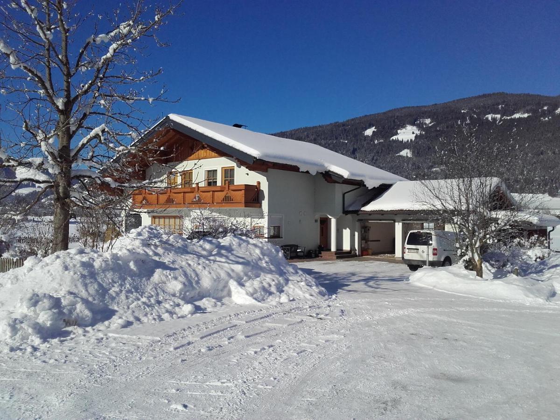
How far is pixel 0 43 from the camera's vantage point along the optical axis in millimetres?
8805

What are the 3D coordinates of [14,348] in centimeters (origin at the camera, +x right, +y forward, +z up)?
(-360, 617, -187)

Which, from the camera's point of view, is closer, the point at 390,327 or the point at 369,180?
the point at 390,327

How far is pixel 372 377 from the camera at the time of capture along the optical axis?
567cm

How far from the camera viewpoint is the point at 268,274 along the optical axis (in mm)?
11164

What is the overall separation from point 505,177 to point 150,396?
15038 millimetres

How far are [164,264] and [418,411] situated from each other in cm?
646

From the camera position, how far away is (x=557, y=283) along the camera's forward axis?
13172 mm

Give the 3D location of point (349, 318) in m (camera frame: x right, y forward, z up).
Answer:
(1.36, 8.96, -2.13)

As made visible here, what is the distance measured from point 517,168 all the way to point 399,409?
15.4 m

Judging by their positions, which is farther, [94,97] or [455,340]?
[94,97]

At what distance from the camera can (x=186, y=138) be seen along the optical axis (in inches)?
1050

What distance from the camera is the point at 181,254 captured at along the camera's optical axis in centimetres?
1055

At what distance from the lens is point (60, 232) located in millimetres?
9891

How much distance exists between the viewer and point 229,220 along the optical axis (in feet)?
70.3

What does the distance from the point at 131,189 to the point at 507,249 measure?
14158 mm

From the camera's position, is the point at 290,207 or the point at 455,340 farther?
the point at 290,207

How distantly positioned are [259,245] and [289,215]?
13397 millimetres

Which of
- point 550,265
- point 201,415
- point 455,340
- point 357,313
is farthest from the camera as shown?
point 550,265

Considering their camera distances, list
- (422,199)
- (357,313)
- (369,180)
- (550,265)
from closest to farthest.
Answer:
(357,313), (550,265), (422,199), (369,180)

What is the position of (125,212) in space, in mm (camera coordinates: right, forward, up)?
(-3635, 10703, -60)

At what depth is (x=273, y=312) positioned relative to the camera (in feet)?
29.7

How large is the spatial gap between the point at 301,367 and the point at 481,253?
12103mm
